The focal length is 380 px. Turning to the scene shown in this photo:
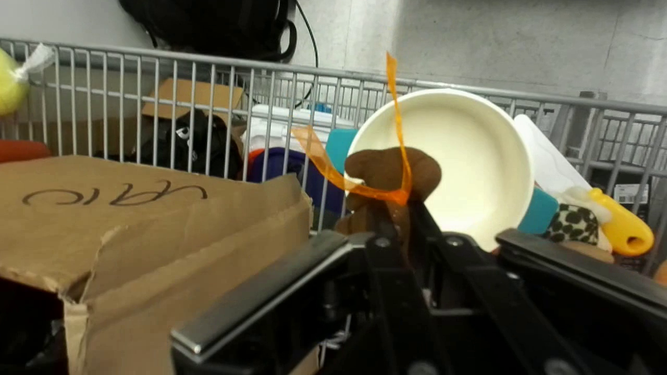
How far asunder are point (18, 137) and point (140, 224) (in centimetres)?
37.8

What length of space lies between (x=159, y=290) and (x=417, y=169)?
0.146m

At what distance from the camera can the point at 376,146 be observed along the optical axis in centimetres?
28.0

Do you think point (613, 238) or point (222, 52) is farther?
point (222, 52)

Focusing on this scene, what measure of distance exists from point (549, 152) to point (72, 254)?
31.9 centimetres

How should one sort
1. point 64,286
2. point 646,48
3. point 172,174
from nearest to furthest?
point 64,286 → point 172,174 → point 646,48

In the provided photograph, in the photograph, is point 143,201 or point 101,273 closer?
point 101,273

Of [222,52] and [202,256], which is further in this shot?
[222,52]

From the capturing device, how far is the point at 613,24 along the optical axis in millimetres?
868

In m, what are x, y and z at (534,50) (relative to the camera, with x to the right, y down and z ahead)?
(0.485, -0.329, 0.920)

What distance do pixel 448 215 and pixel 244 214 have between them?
0.159 m

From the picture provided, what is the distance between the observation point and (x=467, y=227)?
0.293 meters

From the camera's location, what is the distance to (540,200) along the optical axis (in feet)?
0.827

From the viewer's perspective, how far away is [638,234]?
273 mm

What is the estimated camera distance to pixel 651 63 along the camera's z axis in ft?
2.834

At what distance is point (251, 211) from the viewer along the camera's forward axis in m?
0.272

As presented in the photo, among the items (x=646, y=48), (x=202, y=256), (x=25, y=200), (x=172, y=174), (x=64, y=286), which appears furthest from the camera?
(x=646, y=48)

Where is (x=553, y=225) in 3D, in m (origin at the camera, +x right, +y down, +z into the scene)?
(0.159, 0.028, 0.276)

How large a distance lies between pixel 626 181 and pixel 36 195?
86.9cm

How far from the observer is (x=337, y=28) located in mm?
1041

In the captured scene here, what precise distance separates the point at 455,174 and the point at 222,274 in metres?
0.190

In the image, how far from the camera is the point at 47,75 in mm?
432

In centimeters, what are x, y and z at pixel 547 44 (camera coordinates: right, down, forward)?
(51.1, -34.0, 91.0)
